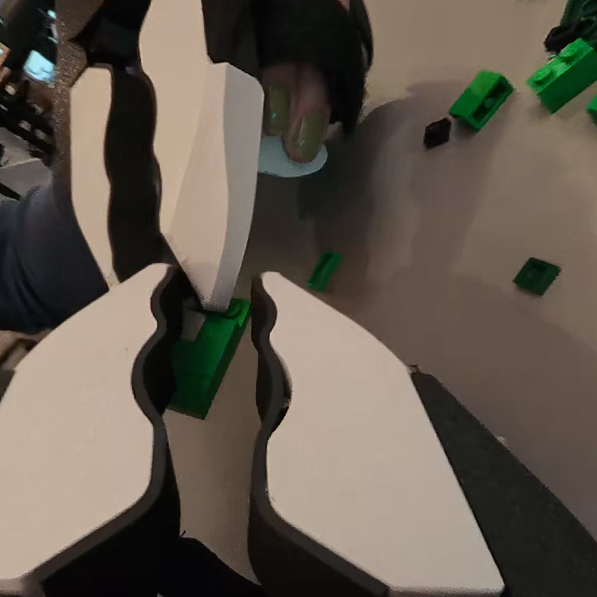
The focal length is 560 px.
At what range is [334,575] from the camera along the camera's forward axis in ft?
0.21

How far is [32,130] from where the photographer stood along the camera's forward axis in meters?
4.65

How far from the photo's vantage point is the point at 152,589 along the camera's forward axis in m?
0.20

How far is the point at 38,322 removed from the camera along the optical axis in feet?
1.26

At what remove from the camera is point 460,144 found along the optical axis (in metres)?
0.20

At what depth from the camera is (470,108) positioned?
0.19 meters

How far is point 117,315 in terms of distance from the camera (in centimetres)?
10.3

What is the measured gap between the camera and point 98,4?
0.16 metres
